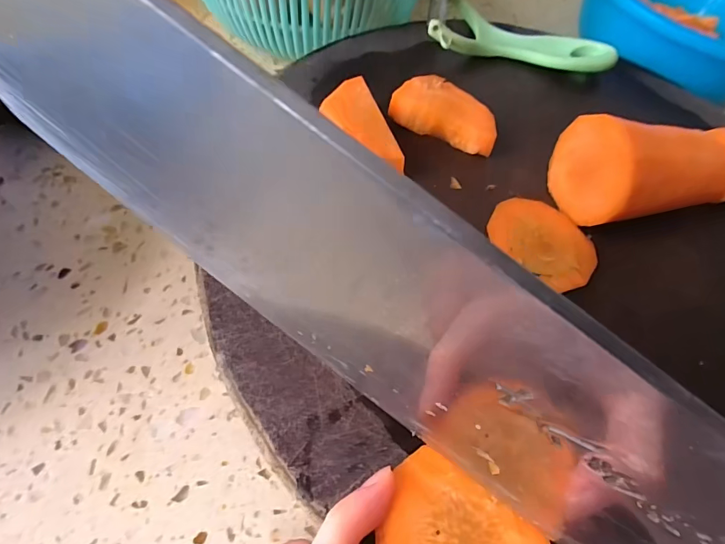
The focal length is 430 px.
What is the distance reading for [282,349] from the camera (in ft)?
0.500

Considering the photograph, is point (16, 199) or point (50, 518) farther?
point (16, 199)

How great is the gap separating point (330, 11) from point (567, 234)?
24.2 centimetres

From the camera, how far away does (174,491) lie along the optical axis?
0.164m

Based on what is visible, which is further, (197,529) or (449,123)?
(449,123)

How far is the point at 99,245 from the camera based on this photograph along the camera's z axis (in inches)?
8.55

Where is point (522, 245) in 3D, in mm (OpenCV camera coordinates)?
(70, -11, 180)

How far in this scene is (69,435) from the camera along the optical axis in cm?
17.2

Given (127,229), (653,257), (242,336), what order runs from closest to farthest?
(242,336) → (653,257) → (127,229)

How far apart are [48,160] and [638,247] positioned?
0.301 m

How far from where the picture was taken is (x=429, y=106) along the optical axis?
0.207m

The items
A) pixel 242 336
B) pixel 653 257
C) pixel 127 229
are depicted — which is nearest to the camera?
pixel 242 336

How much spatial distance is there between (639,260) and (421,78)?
0.138m

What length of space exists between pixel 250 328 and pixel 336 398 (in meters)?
0.039

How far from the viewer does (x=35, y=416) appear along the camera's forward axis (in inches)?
6.90

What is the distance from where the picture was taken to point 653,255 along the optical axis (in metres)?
0.191

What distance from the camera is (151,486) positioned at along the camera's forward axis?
0.541 feet

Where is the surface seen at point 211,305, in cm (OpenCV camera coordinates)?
(-5.3, 1.2, 15.9)

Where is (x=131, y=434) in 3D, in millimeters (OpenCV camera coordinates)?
(-87, 62, 174)

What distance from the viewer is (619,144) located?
0.542ft

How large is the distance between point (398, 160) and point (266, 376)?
0.107m

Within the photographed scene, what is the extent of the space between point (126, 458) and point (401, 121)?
18.7cm
